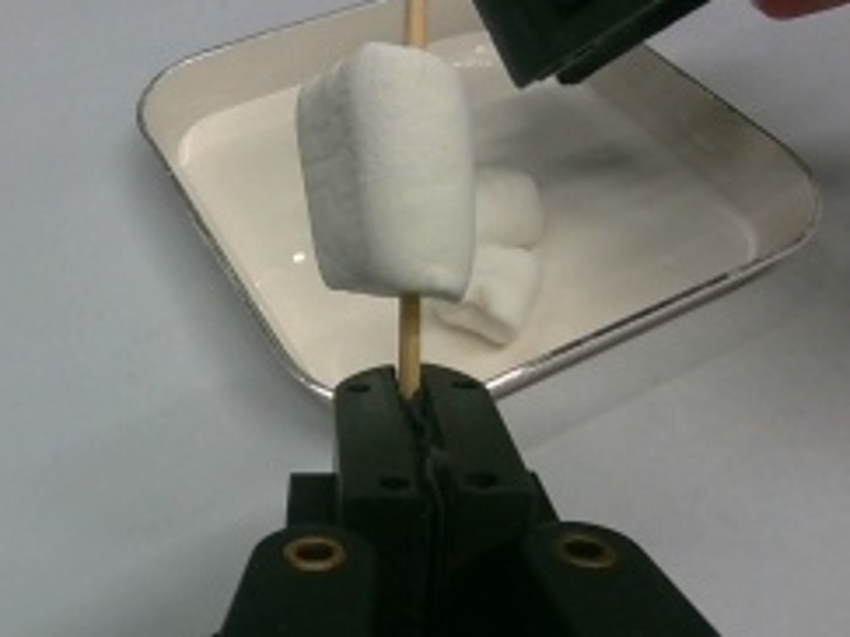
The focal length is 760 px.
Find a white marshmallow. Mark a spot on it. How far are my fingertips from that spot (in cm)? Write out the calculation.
Where the fingertips would meet: at (397, 457), depth ≈ 11.4 cm
White marshmallow: at (379, 110), depth ≈ 9.2 cm
Ahead = object depth - fingertip depth = 9.2 - 11.4 = -2.2 cm
Right of the fingertips ≈ -0.4 cm
Down from the fingertips ≈ -4.4 cm
Distance = sqrt(ahead^2 + right^2 + down^2) = sqrt((-2.2)^2 + (-0.4)^2 + (-4.4)^2) = 4.9 cm
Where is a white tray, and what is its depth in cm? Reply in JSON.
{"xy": [680, 194], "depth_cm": 22.0}
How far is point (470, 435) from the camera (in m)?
0.086
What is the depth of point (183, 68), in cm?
23.4
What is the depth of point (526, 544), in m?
0.073
